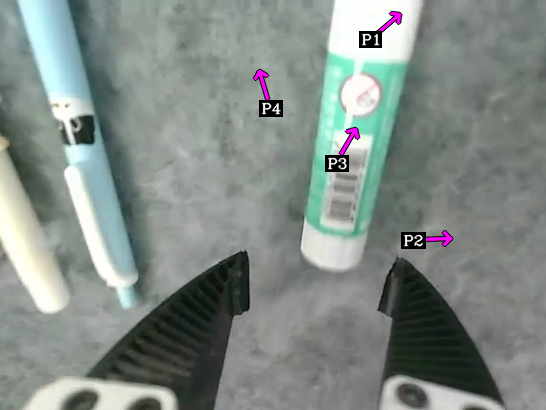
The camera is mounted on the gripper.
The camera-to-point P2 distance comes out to 13 cm.
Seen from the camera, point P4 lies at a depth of 11 cm.
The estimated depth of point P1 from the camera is 9 cm.
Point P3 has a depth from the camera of 10 cm.
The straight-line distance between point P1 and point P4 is 4 cm.
